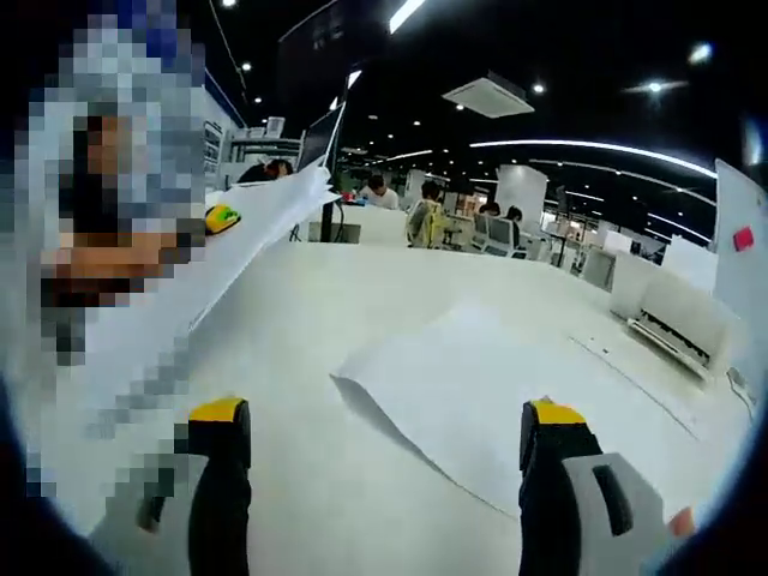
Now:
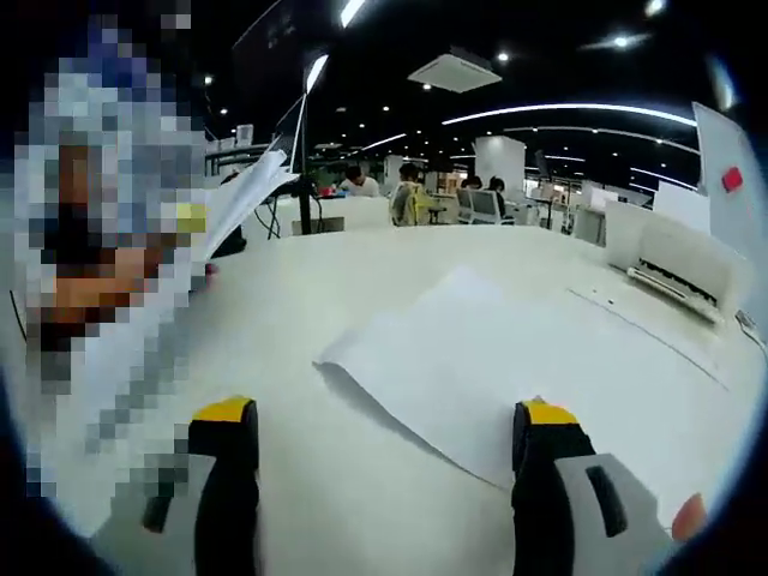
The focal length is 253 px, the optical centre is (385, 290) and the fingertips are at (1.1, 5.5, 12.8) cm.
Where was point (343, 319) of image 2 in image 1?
[358, 335]
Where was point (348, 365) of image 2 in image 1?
[366, 383]
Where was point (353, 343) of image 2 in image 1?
[368, 360]
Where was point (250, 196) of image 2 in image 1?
[292, 209]
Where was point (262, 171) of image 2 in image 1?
[305, 185]
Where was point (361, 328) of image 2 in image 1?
[375, 345]
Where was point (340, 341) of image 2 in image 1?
[355, 356]
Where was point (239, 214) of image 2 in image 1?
[281, 226]
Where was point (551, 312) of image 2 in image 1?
[549, 355]
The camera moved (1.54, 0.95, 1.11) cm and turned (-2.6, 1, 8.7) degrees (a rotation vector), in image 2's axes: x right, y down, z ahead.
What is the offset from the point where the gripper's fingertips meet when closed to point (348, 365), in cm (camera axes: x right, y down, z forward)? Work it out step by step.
Match in image 1: (366, 383)
Lens distortion: small
Corrected for the turn = (366, 383) rotated by (2.6, -1, -8.7) degrees = (375, 372)
Disparity in x = 375 − 348 = 27 px
Pixels from centre = 375 − 385 = -10 px
Depth = (focal length × move right − pixels from centre × move ahead) ÷ disparity = (253 × 1.54 − (-10) × 1.11) ÷ 27 = (389.62 − (-11.1)) ÷ 27 = 400.72 ÷ 27 = 14.8 cm
Right of the camera ≈ -2.2 cm
Down from the camera ≈ 4.6 cm
Offset = (right, down, depth) − fingertips = (-2.2, 4.6, 14.8) − (1.1, 5.5, 12.8) = (-3.3, -0.9, 2.0) cm
Between the fingers? no
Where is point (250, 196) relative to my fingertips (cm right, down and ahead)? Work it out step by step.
Match in image 1: (292, 209)
Lens distortion: too large to triangulate
Depth by eye ≈ 15.9 cm
Right of the camera ≈ -10.0 cm
Down from the camera ≈ -7.1 cm
Offset = (right, down, depth) − fingertips = (-10.0, -7.1, 15.9) − (1.1, 5.5, 12.8) = (-11.1, -12.6, 3.1) cm
Between the fingers? no
